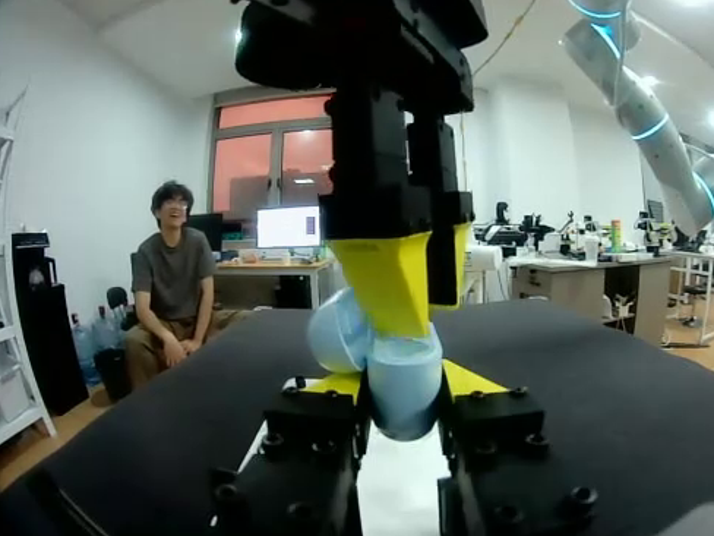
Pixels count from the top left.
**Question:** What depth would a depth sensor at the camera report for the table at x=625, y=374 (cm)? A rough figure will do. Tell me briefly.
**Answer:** Approximately 23 centimeters.

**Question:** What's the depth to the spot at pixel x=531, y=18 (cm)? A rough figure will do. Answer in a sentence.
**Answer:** I'd estimate 142 centimeters.

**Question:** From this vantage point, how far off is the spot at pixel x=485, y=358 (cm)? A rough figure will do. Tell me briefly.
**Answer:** Close to 36 centimeters.

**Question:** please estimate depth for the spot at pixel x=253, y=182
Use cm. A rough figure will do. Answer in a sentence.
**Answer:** It's roughly 297 centimeters from the lens.

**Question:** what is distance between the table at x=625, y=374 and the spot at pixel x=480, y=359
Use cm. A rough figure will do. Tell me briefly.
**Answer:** roughly 19 centimeters

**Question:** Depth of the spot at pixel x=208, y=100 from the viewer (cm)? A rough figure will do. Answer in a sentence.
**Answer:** The depth is 283 centimeters.

